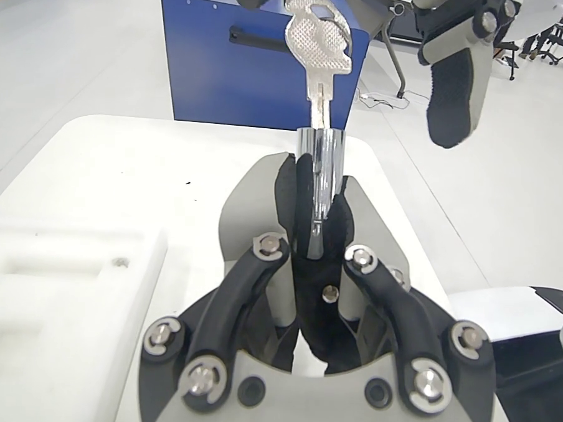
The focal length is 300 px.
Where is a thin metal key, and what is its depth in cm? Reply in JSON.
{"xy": [319, 41], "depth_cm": 12.7}
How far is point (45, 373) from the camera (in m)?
0.22
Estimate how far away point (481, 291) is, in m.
0.76
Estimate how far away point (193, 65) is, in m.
0.61
